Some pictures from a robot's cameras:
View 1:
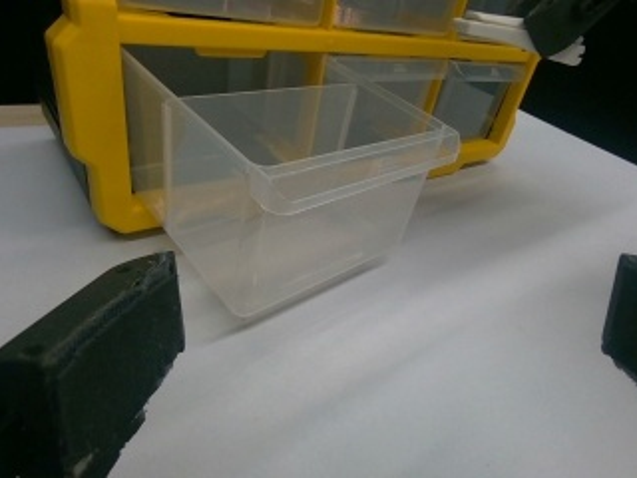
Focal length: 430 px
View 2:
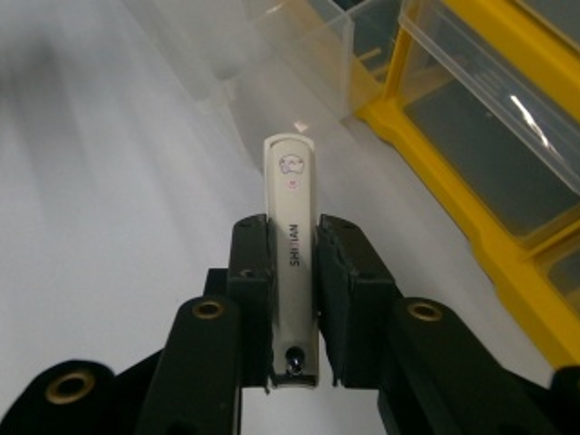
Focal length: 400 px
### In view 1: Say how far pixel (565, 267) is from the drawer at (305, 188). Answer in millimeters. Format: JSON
{"estimate_mm": 255}

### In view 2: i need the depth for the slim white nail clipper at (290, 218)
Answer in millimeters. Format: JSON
{"estimate_mm": 90}

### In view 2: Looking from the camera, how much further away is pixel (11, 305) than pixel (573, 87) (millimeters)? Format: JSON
{"estimate_mm": 91}

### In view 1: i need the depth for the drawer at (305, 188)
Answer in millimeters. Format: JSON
{"estimate_mm": 162}

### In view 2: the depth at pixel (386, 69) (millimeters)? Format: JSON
{"estimate_mm": 234}

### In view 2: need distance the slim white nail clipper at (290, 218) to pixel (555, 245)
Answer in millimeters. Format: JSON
{"estimate_mm": 159}

